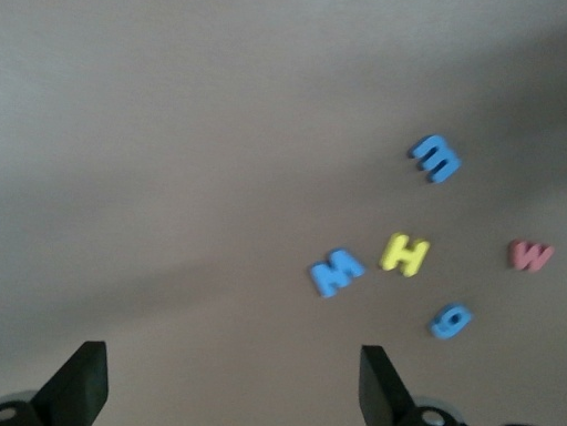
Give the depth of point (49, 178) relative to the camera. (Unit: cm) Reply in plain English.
The z-distance from the camera to point (49, 178) is 30.9cm.

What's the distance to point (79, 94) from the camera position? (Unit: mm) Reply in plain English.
In camera coordinates, point (79, 94) has a depth of 295mm.

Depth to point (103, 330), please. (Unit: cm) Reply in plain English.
The distance between the lens and point (103, 330) is 35.2cm.

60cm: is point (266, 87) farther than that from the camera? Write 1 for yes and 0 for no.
0

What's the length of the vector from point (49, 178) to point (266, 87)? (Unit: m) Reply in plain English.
The actual distance between point (49, 178) and point (266, 87) is close to 0.175m.

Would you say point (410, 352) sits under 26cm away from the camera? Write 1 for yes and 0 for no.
0

